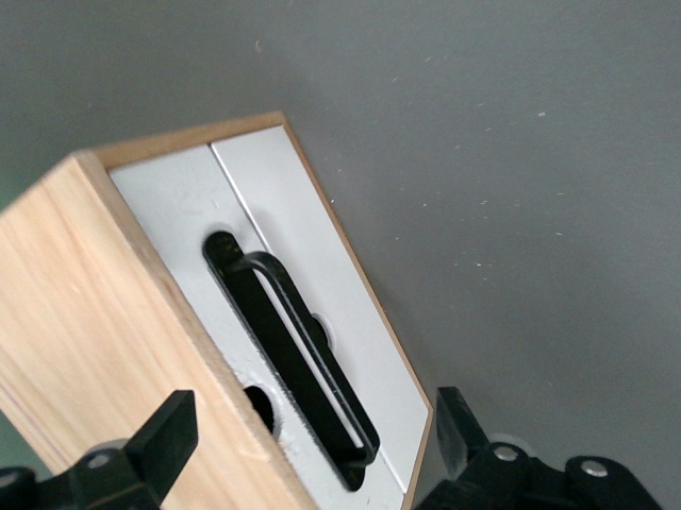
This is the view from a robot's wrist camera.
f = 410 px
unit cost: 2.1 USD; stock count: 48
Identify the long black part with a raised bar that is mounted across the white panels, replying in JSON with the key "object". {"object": "handle"}
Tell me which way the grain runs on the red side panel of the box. The side panel is light wood, not red.
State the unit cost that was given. The unit cost is 2.1 USD.
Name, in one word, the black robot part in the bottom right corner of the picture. gripper
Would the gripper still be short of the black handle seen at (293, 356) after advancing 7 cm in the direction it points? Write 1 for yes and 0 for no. 1
